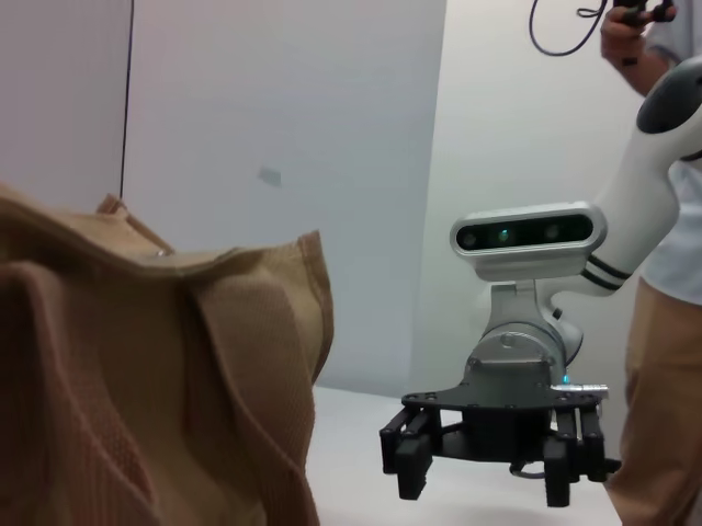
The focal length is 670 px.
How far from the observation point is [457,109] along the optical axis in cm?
174.3

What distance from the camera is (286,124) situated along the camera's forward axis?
2.588 feet

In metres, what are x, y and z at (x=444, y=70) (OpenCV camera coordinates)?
(0.262, -0.508, 1.742)

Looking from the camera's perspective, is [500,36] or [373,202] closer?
[373,202]

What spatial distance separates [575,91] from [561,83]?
40 millimetres

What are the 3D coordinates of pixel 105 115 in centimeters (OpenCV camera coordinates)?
(-27.8, -17.7, 78.9)

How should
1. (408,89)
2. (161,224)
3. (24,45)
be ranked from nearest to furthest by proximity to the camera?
(24,45)
(408,89)
(161,224)

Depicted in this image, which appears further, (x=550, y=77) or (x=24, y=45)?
(x=550, y=77)

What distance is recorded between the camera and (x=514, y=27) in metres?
1.70

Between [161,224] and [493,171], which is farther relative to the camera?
[493,171]

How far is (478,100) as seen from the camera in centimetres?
173.0

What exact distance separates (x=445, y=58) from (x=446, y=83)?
0.209 feet

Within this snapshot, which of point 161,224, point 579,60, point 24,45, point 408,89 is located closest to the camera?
point 24,45

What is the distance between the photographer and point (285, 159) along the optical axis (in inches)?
31.25

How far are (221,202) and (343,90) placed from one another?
0.658 ft

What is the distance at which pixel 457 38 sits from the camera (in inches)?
68.02

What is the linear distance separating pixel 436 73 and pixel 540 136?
1.05 m

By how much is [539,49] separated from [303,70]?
1.10 m

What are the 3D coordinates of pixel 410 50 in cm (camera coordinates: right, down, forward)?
(7.5, -24.1, 75.0)

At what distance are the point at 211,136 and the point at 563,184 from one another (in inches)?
45.55

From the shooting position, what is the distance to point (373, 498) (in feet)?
1.72

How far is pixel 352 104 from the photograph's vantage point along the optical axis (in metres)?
0.77

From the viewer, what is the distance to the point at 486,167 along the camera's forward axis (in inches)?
68.60
